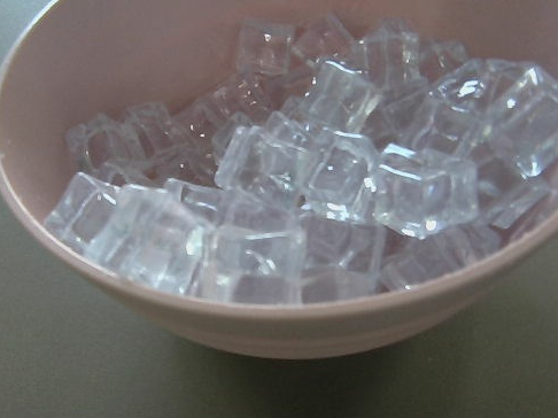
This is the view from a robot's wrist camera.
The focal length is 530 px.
What's the depth of the point at (64,301) in this frame, in millimeters? Answer: around 235 millimeters
What's the depth of the point at (200,329) in this frame, in millimeters? Answer: around 139 millimeters
What's the depth of the point at (421,303) in this frame, in millimeters? Answer: around 127 millimeters
What's the depth of the point at (30,311) in this frame, in millimeters? Answer: around 233 millimeters
What's the depth of the point at (111,6) in this frame, in millimeters? Answer: around 224 millimeters
What's the depth of the point at (163,47) in this frame, in millimeters? Answer: around 244 millimeters
